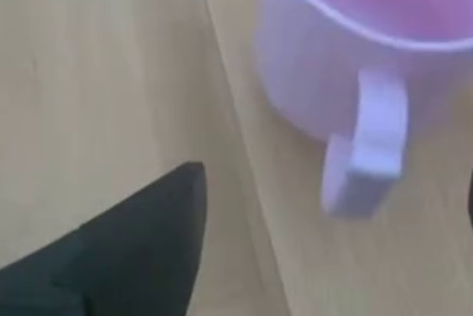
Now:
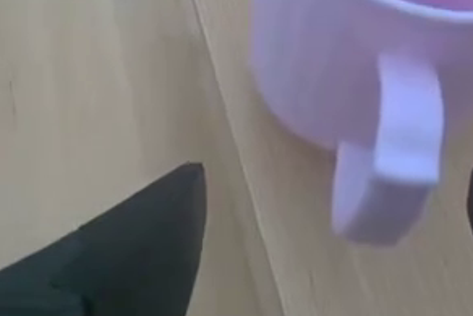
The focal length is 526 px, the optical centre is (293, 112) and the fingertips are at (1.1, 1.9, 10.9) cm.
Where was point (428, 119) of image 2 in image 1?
[395, 127]
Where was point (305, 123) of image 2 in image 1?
[302, 118]
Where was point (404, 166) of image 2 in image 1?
[375, 163]
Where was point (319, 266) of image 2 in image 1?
[312, 239]
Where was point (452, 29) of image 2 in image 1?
[419, 55]
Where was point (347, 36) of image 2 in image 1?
[333, 57]
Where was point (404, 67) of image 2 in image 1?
[378, 83]
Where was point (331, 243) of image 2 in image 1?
[322, 221]
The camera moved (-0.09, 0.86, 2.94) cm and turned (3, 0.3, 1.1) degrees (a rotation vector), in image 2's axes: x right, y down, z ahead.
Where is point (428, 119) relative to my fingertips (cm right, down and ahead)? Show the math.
In image 1: (395, 127)
Lens distortion: small
With the camera's turn undone = (395, 127) rotated by (-3, -0.3, -1.1) degrees = (393, 153)
Disparity in x = 393 - 428 = -35 px
Pixels from centre = 393 - 293 = 100 px
Depth = (focal length * move right - pixels from centre * move ahead) / disparity = (526 * (-0.09) - 100 * 2.94) / (-35) = (-47.34 - 294) / (-35) = -341.34 / (-35) = 9.8 cm
Right of the camera = (x - centre x) * depth / focal length = (428 - 293) * 9.8 / 526 = 2.5 cm
Down from the camera = (y - centre y) * depth / focal length = (119 - 112) * 9.8 / 526 = 0.1 cm
Offset = (right, down, depth) - fingertips = (2.5, 0.1, 9.8) - (1.1, 1.9, 10.9) = (1.4, -1.8, -1.1) cm
Is that point where the fingertips would close? no
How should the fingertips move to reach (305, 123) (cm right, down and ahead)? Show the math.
In image 1: (302, 118)
Lens distortion: small
With the camera's turn undone = (302, 118) rotated by (-3, -0.3, -1.1) degrees = (300, 145)
Disparity in y = 145 - 123 = 22 px
Pixels from centre = 145 - 112 = 33 px
Depth = (focal length * move down - pixels from centre * move ahead) / disparity = (526 * 0.86 - 33 * 2.94) / 22 = (452.36 - 97.02) / 22 = 355.34 / 22 = 16.2 cm
Right of the camera = (x - centre x) * depth / focal length = (305 - 293) * 16.2 / 526 = 0.4 cm
Down from the camera = (y - centre y) * depth / focal length = (123 - 112) * 16.2 / 526 = 0.3 cm
Offset = (right, down, depth) - fingertips = (0.4, 0.3, 16.2) - (1.1, 1.9, 10.9) = (-0.7, -1.6, 5.3) cm
Is that point where the fingertips would close? no
